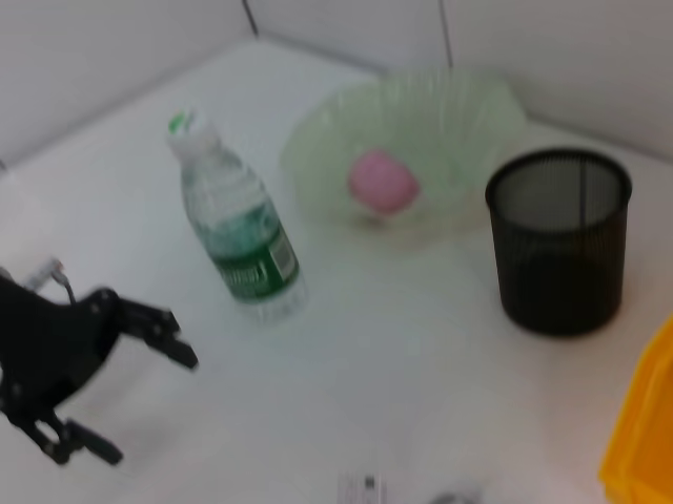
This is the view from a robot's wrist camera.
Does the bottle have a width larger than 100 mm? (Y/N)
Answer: N
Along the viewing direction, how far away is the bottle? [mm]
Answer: 436 mm
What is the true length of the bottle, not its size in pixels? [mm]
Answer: 174 mm
